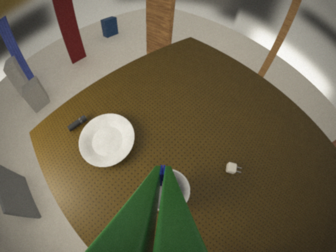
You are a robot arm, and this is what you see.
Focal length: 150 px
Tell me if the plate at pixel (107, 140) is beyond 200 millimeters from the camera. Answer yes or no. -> Yes.
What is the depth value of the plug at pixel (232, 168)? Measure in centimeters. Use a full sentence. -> The plug at pixel (232, 168) is at a depth of 36.4 centimeters.
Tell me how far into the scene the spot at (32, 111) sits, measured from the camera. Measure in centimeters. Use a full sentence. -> Along the camera's viewing axis, the spot at (32, 111) is 148.0 centimeters out.
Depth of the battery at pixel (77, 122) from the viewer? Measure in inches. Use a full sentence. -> The battery at pixel (77, 122) appears at a camera distance of 16.0 inches.
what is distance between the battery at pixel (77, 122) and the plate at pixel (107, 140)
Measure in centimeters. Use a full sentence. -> Measured in 3D, the distance from the battery at pixel (77, 122) to the plate at pixel (107, 140) is 12.2 centimeters.
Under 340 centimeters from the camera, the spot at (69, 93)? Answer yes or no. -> Yes.
